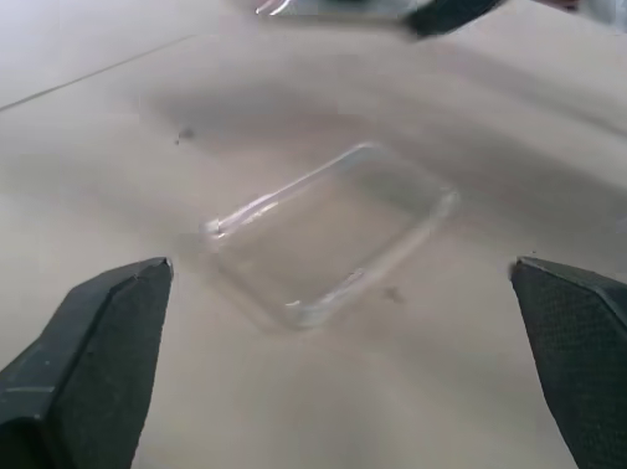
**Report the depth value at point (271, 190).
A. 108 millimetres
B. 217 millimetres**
B

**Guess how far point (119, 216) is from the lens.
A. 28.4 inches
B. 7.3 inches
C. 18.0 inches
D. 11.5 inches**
B

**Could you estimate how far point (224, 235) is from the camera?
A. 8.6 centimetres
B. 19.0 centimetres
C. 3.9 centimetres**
B

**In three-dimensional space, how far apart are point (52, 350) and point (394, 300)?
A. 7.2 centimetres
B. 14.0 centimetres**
B

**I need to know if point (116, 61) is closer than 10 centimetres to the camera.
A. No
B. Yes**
A

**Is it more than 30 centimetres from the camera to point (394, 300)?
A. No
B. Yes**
A

